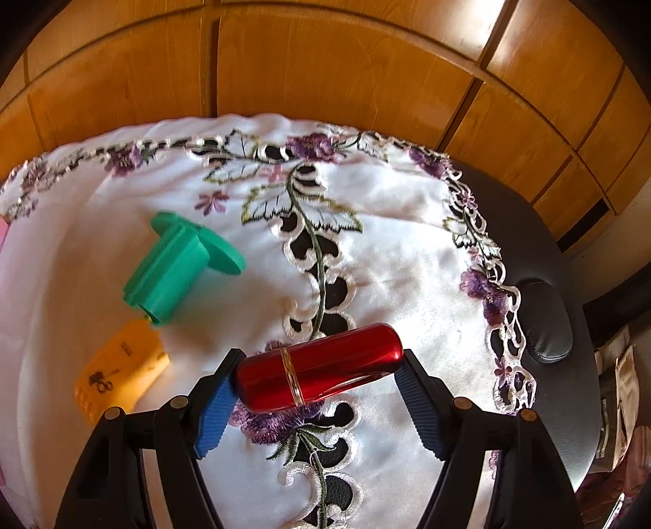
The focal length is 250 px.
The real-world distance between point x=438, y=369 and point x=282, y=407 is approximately eleven centimetres.
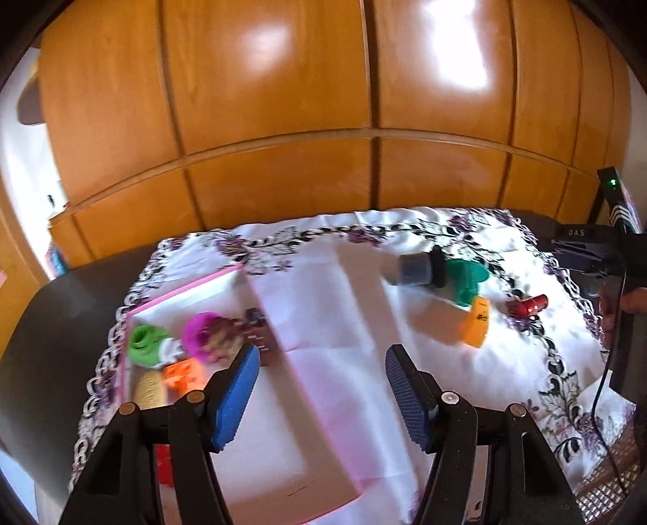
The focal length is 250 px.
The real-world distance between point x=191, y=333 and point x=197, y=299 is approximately nine centimetres.
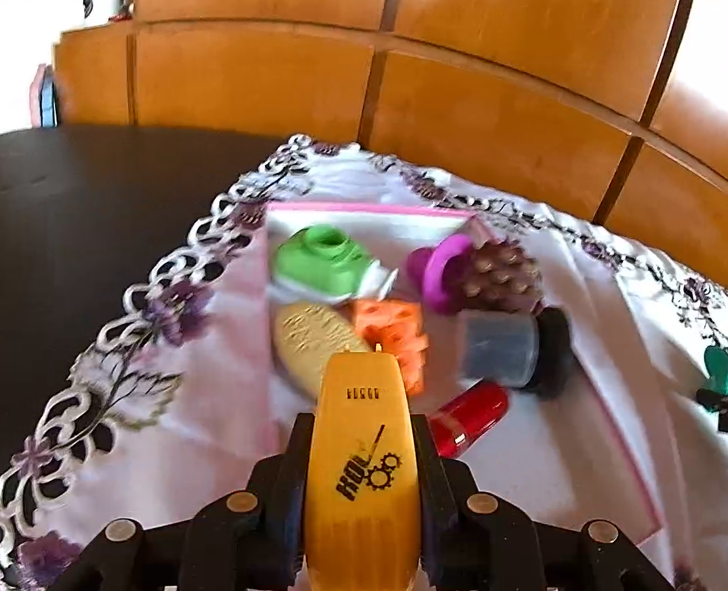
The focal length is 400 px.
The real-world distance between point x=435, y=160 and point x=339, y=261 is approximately thirty-five centimetres.
